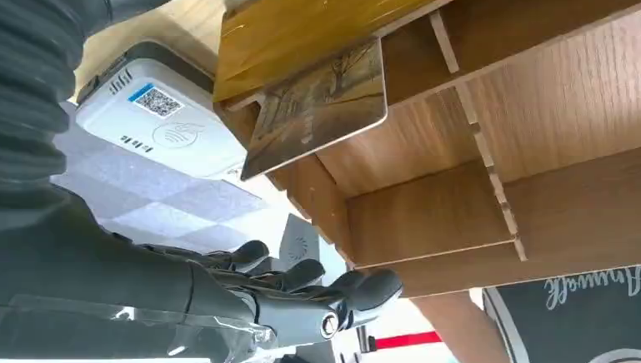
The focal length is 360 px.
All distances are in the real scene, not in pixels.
Euclidean the spot at (506, 316)–the spot at (633, 164): 57.5 cm
depth at the brownish picture card near (317, 107): 12.4 cm
the spot at (98, 102) camera distance: 21.5 cm
the white sensor near (164, 120) ↔ the brownish picture card near (317, 107) distance: 14.6 cm
the white sensor near (164, 120) depth: 23.0 cm
farther from lens, the spot at (167, 144) or the spot at (633, 164): the spot at (167, 144)
